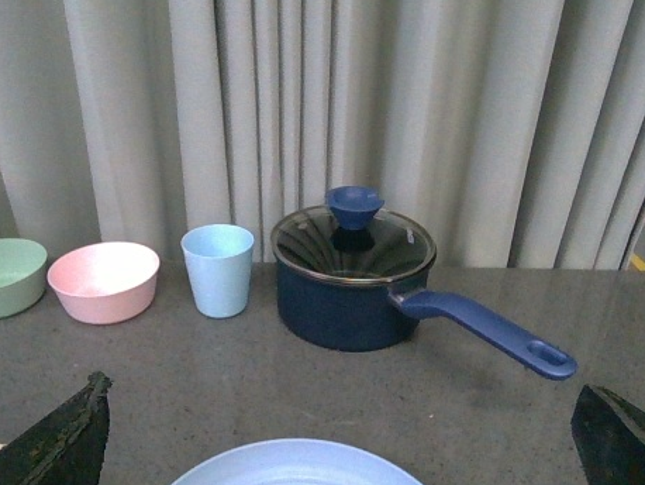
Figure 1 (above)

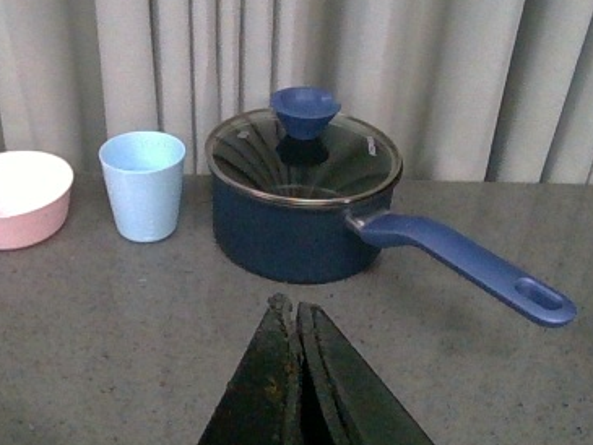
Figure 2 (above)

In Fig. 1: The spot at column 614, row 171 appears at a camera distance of 67 centimeters.
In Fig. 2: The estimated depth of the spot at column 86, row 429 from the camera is 41 centimeters.
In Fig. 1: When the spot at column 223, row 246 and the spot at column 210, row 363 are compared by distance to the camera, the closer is the spot at column 210, row 363.
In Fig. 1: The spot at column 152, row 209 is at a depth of 67 centimeters.
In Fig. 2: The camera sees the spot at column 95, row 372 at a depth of 45 centimeters.
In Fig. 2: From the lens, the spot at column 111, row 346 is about 47 centimeters away.
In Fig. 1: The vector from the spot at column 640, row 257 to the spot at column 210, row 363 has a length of 57 centimeters.
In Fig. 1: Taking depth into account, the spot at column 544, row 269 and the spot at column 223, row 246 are 41 centimeters apart.
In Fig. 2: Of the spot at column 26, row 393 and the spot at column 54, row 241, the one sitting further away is the spot at column 54, row 241.
